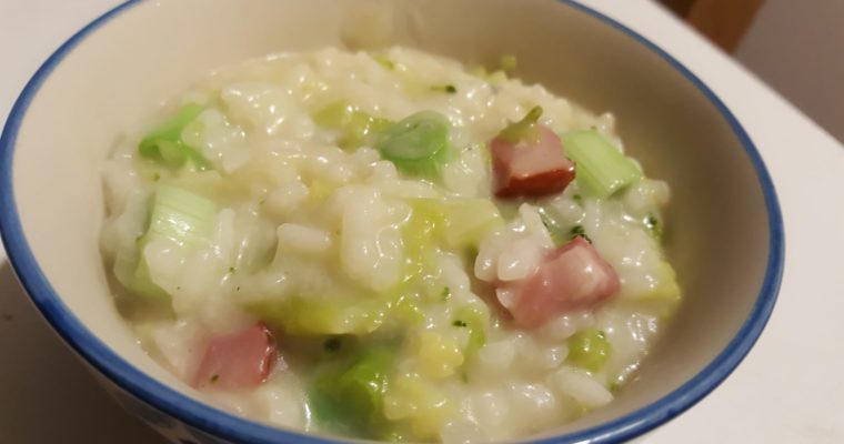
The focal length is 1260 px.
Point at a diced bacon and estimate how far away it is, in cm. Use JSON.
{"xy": [562, 285], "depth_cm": 21.1}
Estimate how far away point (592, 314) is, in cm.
21.7
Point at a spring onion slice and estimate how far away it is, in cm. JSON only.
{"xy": [599, 163], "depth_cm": 23.9}
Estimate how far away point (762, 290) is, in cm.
20.1
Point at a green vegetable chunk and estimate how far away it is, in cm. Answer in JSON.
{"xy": [322, 314], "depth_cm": 19.8}
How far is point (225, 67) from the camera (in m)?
0.263
